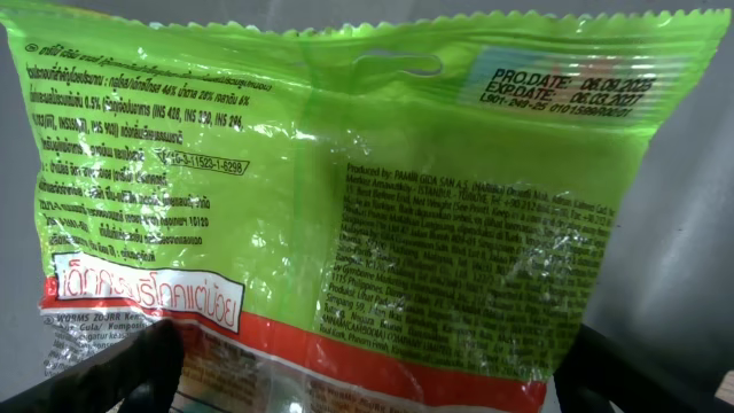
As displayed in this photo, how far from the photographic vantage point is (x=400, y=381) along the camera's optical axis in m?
0.088

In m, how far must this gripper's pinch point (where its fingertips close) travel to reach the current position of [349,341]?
0.008

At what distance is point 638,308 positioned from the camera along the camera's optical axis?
3.90 inches

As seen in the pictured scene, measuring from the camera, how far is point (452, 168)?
8.3 cm

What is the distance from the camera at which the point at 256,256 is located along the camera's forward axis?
0.294ft

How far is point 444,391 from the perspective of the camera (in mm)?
88

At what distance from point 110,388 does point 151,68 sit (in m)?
0.068

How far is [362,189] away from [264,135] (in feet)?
0.084

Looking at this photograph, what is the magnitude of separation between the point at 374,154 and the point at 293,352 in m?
0.051

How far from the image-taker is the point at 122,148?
0.086 m

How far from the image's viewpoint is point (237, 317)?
8.9 centimetres

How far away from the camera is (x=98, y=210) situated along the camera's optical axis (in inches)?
3.40

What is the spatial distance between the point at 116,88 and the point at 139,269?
42mm

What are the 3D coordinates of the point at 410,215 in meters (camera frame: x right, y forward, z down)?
(0.009, 0.084, 0.002)

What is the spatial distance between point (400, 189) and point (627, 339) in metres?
0.077

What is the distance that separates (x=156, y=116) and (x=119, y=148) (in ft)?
0.039

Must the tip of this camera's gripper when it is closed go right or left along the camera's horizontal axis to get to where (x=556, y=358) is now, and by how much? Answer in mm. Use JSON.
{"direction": "right", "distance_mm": 45}

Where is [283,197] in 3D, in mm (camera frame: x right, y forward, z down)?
(-20, 88, -2)

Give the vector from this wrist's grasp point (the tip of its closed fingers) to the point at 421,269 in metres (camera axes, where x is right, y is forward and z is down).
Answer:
(0.013, -0.010, -0.020)

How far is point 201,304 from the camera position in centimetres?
8.9

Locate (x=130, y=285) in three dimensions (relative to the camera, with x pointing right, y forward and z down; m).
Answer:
(-0.059, 0.091, 0.019)
